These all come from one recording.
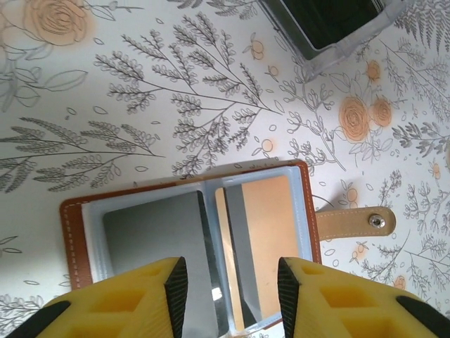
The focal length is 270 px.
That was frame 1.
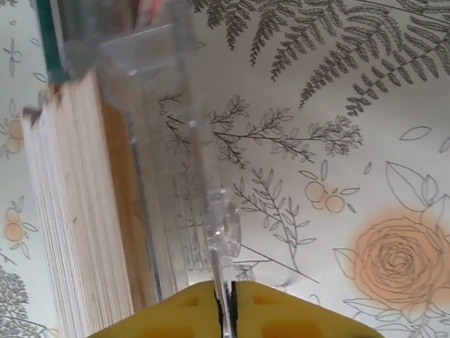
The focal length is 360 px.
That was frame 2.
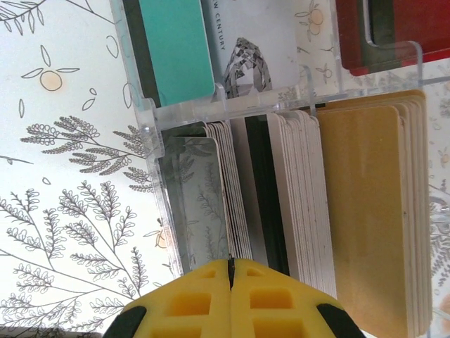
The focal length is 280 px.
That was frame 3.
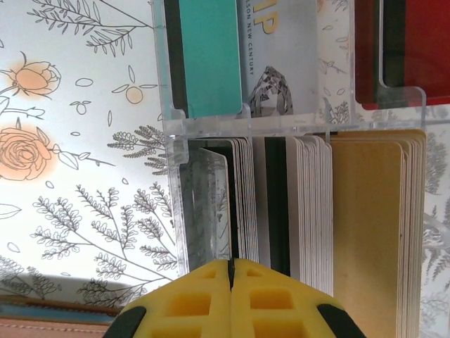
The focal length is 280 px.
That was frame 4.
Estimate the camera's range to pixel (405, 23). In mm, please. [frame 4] 105
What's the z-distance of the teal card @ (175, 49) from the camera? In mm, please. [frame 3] 116
